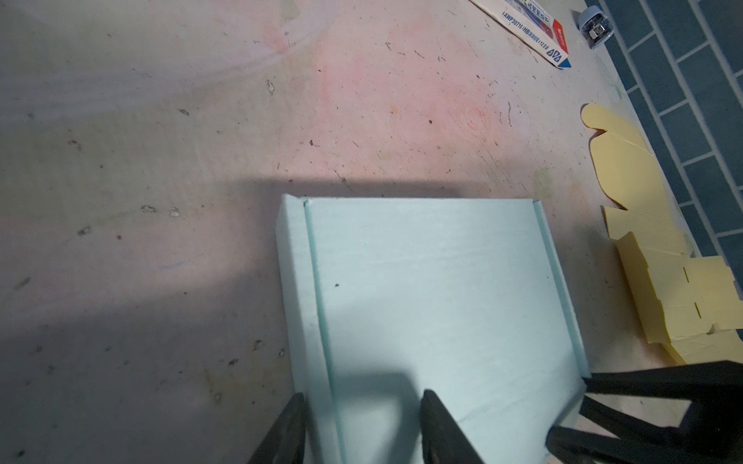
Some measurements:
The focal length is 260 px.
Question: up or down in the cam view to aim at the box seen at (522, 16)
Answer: Up

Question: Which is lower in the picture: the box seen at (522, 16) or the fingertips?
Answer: The fingertips

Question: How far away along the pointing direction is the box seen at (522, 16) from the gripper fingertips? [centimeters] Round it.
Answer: Approx. 30 cm

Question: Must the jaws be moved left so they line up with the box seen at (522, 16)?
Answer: No

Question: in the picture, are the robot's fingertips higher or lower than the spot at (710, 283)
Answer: Lower

